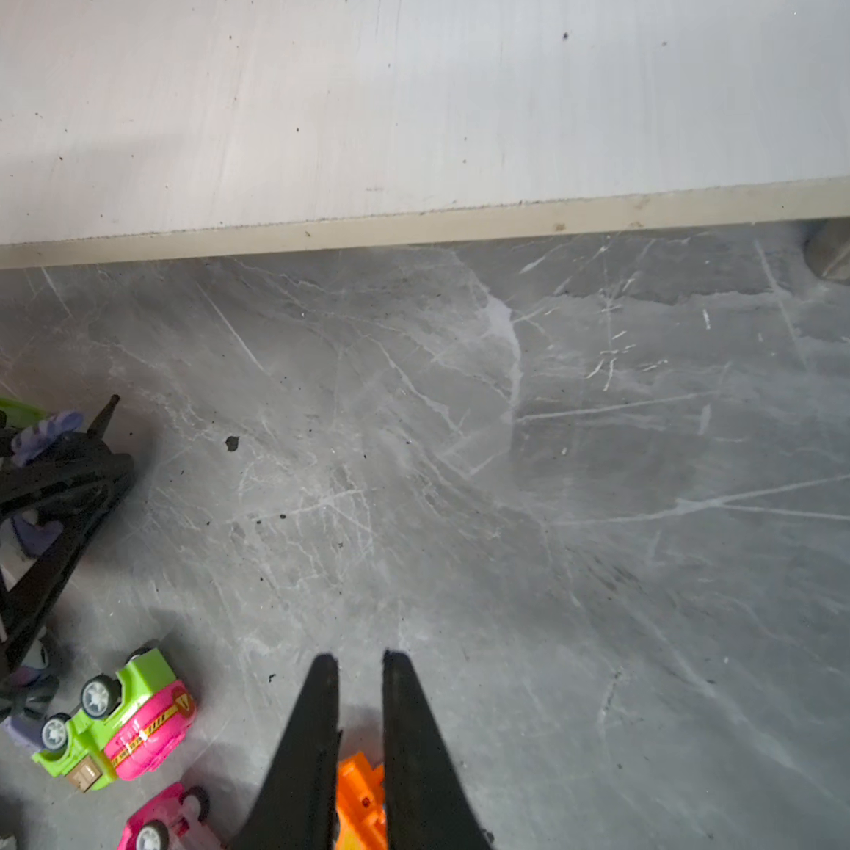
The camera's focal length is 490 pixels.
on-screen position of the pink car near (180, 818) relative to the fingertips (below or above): Below.
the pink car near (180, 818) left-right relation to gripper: Left.
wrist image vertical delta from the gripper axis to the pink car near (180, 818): 11.7 cm down.
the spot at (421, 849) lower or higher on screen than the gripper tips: Lower.
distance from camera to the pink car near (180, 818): 17.5 cm.
